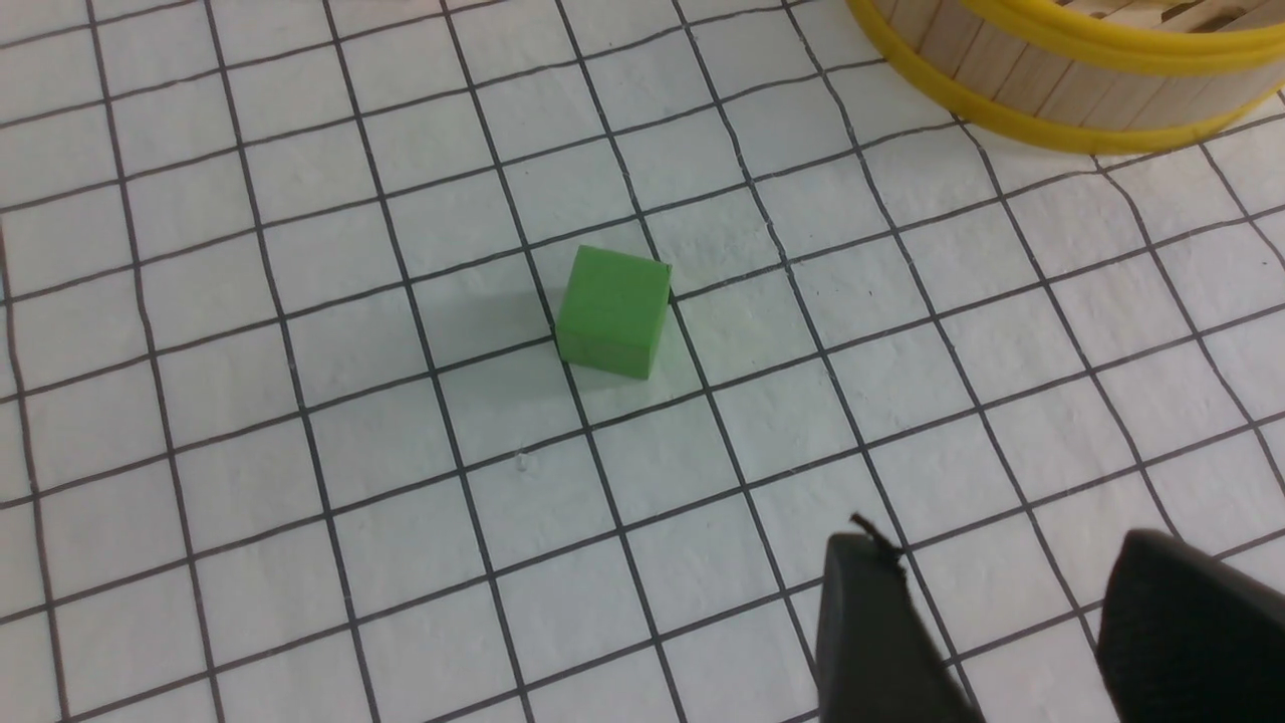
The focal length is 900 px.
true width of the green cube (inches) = 1.5
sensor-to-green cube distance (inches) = 12.5
